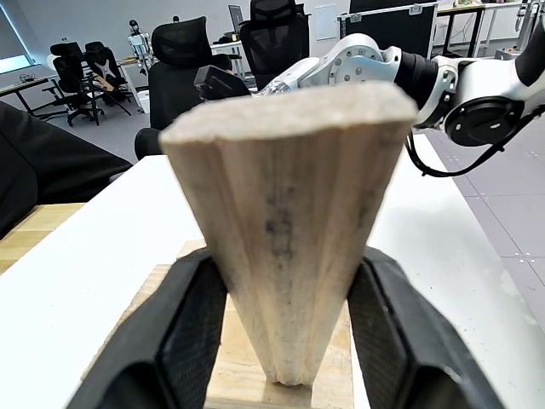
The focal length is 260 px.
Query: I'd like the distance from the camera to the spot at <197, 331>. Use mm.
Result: 66 mm
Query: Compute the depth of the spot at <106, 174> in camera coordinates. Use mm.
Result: 766 mm
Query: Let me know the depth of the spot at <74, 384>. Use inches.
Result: 9.4 in
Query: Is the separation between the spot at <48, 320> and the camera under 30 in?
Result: yes
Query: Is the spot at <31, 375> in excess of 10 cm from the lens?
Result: yes
